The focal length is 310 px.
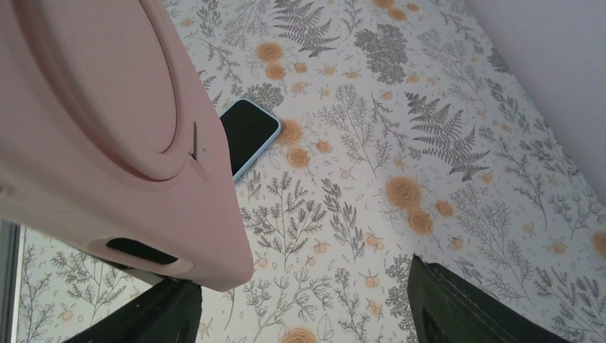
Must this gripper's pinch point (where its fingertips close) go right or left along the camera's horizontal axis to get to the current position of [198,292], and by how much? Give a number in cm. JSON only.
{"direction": "left", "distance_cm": 3.6}

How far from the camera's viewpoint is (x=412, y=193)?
1.296ft

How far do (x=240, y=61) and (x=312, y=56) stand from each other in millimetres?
111

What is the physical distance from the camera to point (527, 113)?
46.3 centimetres

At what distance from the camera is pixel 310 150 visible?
1.343 ft

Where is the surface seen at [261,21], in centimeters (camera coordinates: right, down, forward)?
(-7.0, -24.9, 49.8)

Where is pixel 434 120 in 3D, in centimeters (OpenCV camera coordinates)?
(19.0, -7.8, 44.5)

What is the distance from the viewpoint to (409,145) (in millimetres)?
424

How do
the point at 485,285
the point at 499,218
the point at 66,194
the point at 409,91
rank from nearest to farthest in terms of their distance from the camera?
the point at 66,194 < the point at 485,285 < the point at 499,218 < the point at 409,91

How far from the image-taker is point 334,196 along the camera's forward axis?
38.5cm

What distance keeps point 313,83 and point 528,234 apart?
1.146ft

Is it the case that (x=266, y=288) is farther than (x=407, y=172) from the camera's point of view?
No

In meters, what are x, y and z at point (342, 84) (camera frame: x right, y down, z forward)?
(0.057, -0.134, 0.458)

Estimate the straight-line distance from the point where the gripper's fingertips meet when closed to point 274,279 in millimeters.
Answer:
261

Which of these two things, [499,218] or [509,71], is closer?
[499,218]

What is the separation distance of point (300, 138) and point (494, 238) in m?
0.275

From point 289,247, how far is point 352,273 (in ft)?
0.254

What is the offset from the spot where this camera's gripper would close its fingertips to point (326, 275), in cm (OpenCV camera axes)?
(2.3, 8.0, 25.1)

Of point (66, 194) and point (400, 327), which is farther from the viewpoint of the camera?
point (400, 327)

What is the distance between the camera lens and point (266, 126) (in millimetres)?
408

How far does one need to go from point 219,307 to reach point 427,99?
1.307ft

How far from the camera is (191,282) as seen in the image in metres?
0.094

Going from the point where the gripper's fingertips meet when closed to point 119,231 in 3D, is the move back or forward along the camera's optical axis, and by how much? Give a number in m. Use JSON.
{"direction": "back", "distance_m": 0.037}

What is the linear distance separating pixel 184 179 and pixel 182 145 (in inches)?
0.42

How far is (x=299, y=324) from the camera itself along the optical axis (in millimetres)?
324

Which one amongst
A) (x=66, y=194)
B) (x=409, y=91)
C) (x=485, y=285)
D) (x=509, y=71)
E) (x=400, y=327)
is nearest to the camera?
(x=66, y=194)

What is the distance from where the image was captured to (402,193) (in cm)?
39.4
